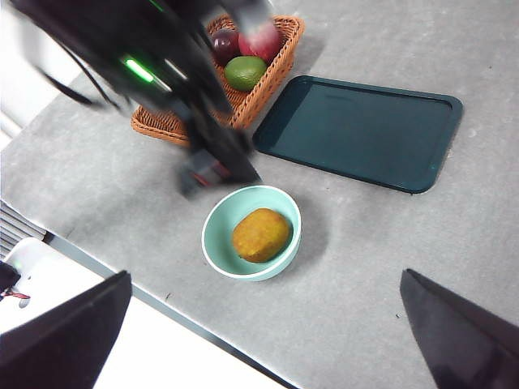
Should the TCP slide left or right to align with the dark green plate near 384,137?
right
is the mint-teal bowl near 246,200 on the gripper's right side
Yes or no?
no
Please estimate how far the mint-teal bowl near 246,200 lies ahead of the gripper tips along its pointing axis. (in cm)
32.6 cm
